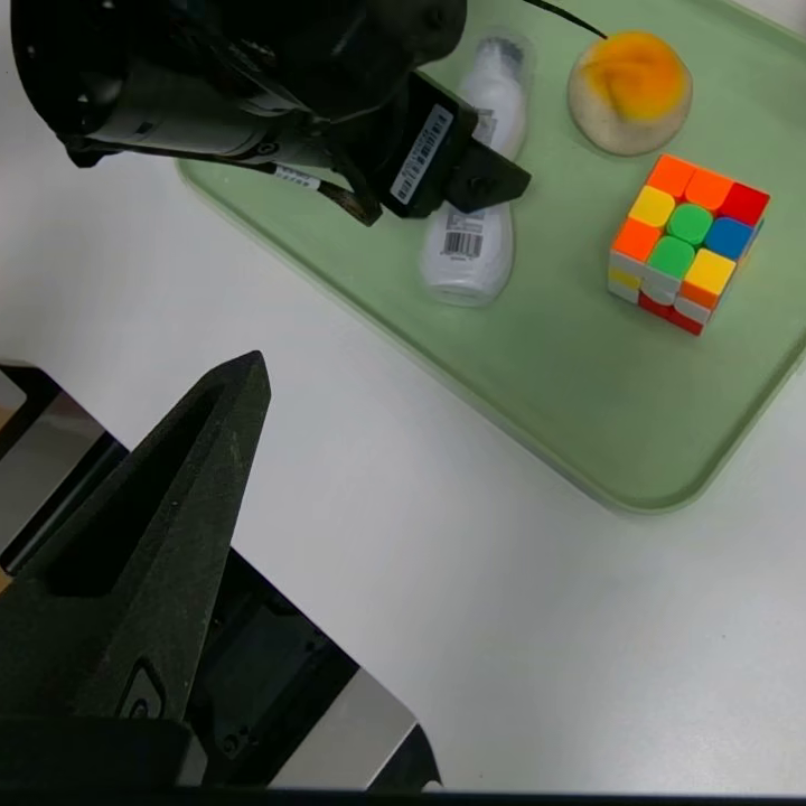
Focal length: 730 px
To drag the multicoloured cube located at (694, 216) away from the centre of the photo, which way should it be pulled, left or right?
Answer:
right
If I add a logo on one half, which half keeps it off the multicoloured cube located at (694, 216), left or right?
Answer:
left
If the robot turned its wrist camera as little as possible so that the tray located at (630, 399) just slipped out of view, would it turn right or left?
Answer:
left
